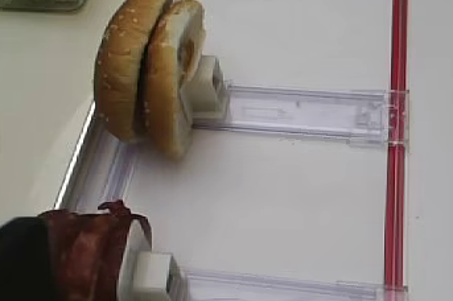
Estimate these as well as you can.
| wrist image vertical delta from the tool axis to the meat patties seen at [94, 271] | 87 mm down |
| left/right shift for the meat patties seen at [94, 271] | 73 mm to the left |
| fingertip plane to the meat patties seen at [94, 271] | 114 mm |
